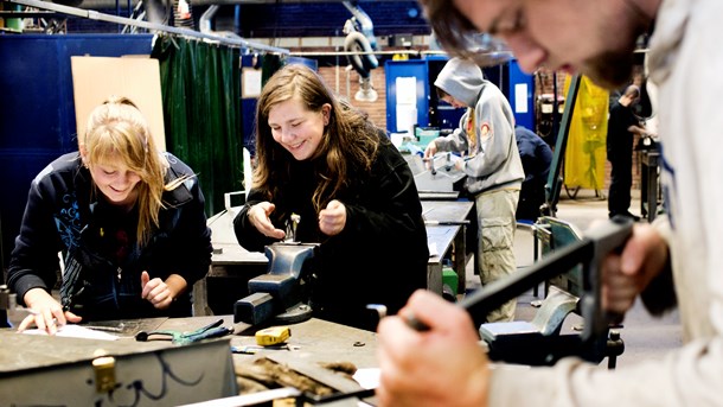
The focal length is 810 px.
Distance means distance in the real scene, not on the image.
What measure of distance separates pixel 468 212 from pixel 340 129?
2.68 metres

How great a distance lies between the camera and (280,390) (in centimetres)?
123

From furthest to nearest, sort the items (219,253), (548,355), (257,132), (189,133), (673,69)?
(189,133) → (219,253) → (257,132) → (548,355) → (673,69)

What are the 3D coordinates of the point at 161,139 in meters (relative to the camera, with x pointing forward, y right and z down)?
(5.27, -1.30, -0.42)

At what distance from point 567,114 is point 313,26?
32.9 feet

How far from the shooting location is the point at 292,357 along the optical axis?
1692 millimetres

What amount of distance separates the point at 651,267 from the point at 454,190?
4807 millimetres

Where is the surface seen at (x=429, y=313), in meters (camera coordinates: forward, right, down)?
(0.68, 0.06, 0.09)

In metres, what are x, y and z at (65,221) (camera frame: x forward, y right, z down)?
(2.31, -0.84, 0.05)

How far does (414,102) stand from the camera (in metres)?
9.96

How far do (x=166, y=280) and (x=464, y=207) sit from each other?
9.72 feet

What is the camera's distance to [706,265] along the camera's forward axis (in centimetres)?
66

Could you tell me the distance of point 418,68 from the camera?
10.0 m

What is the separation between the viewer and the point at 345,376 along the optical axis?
5.15 feet

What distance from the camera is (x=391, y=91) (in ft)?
32.9

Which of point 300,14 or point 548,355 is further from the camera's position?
point 300,14

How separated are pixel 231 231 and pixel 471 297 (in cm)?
320

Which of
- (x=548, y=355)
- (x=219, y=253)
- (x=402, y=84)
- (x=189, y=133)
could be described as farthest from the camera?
(x=402, y=84)

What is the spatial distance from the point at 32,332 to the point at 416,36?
10.9 metres

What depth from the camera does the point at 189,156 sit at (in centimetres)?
572

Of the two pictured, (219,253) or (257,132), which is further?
(219,253)

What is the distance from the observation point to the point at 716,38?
1.95ft

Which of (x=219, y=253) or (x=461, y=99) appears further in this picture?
(x=461, y=99)
